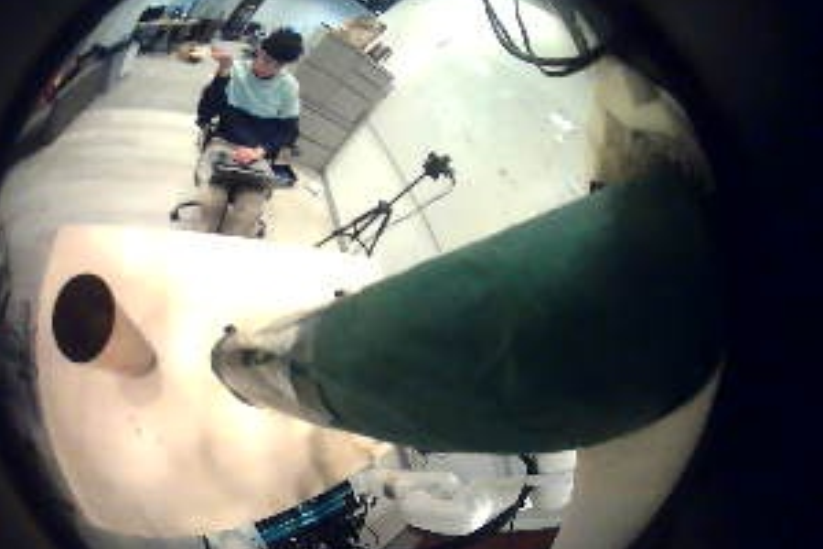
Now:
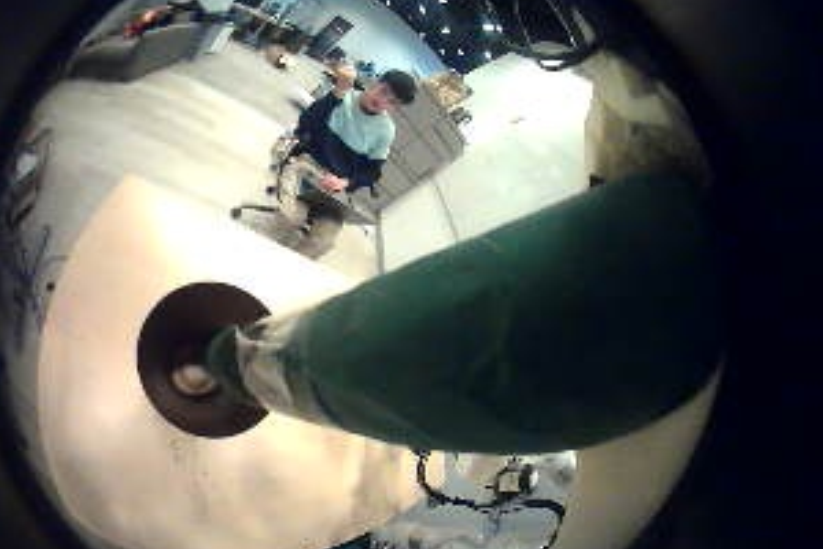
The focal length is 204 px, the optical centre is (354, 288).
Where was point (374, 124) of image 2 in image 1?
[275, 86]
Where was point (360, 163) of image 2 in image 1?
[272, 127]
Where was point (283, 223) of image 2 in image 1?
[205, 210]
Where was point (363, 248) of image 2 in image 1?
[314, 209]
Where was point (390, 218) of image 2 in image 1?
[335, 172]
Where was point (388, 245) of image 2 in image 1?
[338, 202]
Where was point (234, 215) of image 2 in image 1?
[173, 218]
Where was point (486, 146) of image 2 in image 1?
[415, 75]
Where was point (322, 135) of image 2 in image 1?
[226, 114]
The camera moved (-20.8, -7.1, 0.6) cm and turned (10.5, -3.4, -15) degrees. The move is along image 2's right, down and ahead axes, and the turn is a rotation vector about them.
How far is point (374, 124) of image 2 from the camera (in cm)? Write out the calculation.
Same point in image 1: (275, 86)
Lens distortion: too large to triangulate
Estimated depth ≈ 90.6 cm
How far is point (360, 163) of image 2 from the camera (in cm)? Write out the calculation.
Same point in image 1: (272, 127)
Lens distortion: too large to triangulate
Estimated depth ≈ 106.8 cm
